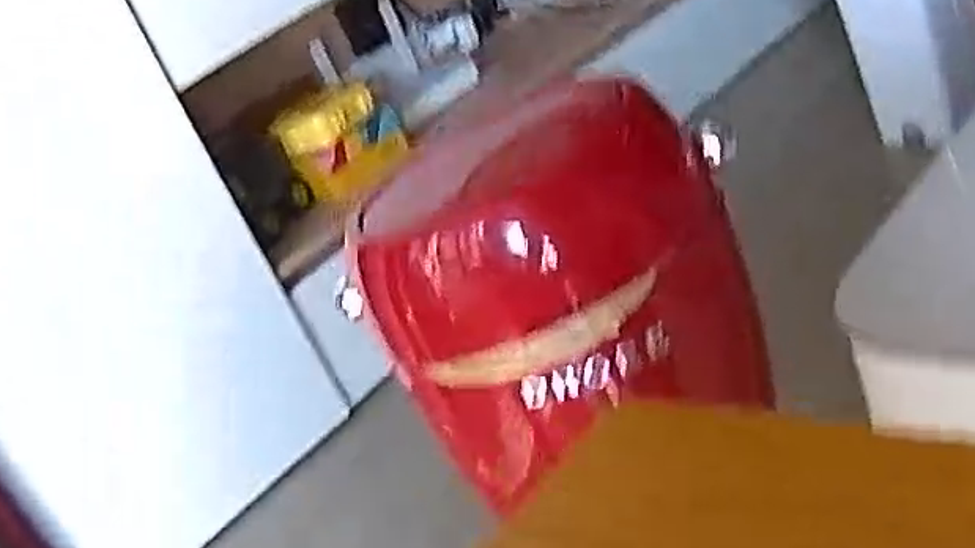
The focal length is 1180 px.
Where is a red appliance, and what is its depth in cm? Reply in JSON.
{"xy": [550, 268], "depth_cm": 72.2}
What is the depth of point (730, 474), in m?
0.46
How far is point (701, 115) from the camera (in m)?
2.23
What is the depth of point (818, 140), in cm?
193.9
